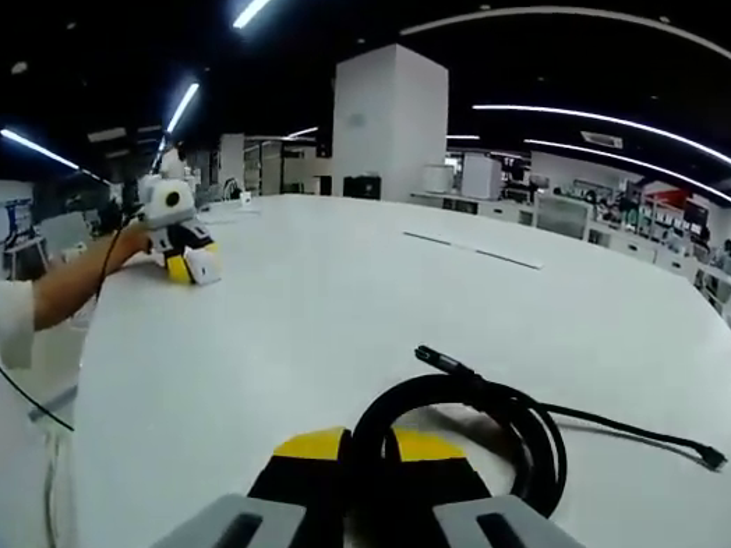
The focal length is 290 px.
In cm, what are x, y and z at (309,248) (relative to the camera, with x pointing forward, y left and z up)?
(47.8, 9.2, 4.2)

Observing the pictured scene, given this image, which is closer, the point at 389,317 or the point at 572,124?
the point at 389,317

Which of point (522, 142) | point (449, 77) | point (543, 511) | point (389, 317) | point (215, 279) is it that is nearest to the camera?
point (543, 511)

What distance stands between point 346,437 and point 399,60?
12.142 ft

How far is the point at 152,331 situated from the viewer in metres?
0.206

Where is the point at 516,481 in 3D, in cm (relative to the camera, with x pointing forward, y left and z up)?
(8.7, -6.3, -8.4)

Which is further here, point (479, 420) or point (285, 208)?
point (285, 208)

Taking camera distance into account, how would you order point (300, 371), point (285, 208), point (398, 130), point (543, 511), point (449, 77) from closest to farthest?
point (543, 511) < point (300, 371) < point (285, 208) < point (398, 130) < point (449, 77)

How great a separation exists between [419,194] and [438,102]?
1478mm

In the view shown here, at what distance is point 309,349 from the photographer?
197 mm

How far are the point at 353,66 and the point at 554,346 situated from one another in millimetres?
4092

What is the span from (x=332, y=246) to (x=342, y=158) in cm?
345.1

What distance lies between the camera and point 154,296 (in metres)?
0.280

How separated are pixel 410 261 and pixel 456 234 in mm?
276

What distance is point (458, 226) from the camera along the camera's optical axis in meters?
0.763

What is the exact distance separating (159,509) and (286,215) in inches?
35.51

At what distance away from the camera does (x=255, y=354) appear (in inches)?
7.36

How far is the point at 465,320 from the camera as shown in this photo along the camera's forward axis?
0.811ft

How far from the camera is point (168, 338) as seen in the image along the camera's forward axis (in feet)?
0.647

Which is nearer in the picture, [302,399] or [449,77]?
[302,399]

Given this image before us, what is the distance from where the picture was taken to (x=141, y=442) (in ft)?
0.323

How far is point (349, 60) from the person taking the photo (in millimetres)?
3181

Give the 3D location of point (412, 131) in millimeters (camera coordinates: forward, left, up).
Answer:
(3151, -537, 1680)
